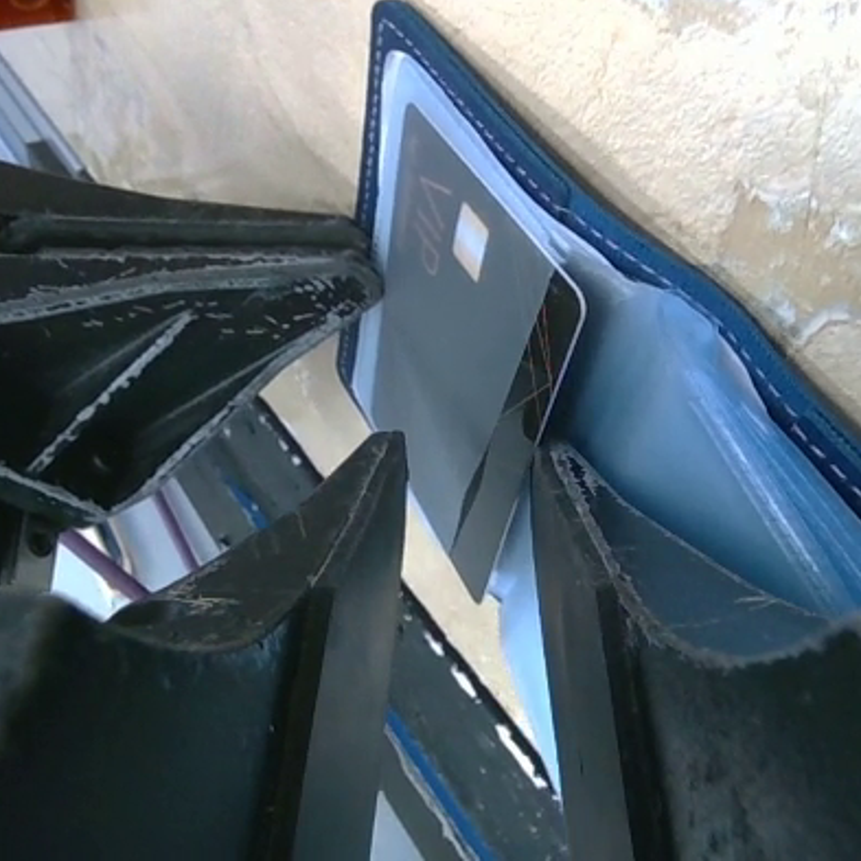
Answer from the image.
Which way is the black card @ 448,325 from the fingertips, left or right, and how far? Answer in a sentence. To be in line with the black card @ 448,325, the fingertips should slide 0.3 cm to the left.
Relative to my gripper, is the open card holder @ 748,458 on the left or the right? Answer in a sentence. To bring the tool in line with the open card holder @ 748,458, nudge it right.
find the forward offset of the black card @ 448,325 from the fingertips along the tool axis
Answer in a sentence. Measured along the approach axis, the fingertips are short of the black card @ 448,325 by 1.9 cm.
